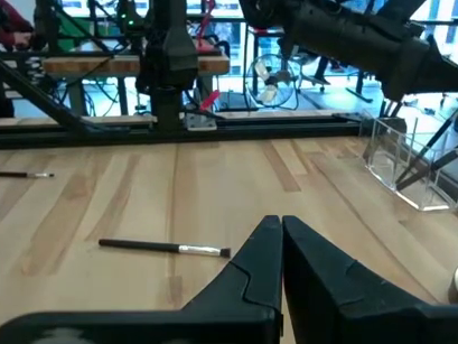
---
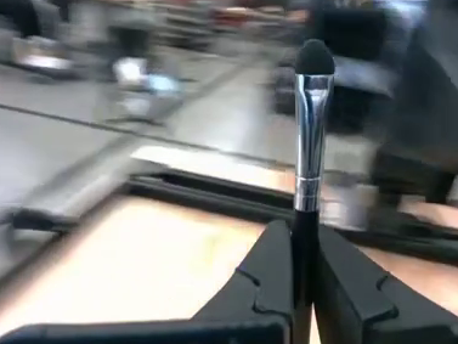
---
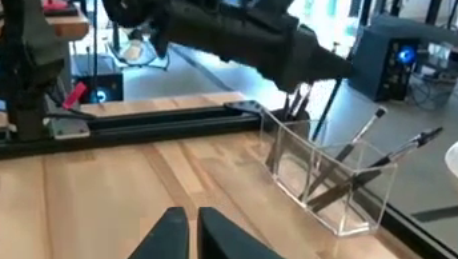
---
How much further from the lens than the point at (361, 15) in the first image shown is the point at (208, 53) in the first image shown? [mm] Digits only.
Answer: 1354
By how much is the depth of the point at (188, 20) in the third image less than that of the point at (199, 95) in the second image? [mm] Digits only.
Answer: 3608
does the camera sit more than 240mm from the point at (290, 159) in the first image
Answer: Yes
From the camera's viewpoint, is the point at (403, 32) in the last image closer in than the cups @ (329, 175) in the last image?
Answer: No
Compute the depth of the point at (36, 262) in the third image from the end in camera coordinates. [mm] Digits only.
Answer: 348
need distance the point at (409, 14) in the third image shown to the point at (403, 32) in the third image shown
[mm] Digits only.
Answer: 763
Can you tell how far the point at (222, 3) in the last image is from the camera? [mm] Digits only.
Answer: 444
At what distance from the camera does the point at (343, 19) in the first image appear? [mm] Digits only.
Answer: 371
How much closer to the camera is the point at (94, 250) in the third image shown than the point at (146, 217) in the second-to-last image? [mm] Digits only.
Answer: 117
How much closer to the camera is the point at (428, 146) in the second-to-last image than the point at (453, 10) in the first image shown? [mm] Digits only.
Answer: 3668
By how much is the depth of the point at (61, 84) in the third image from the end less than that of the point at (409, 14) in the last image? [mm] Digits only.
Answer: 2284
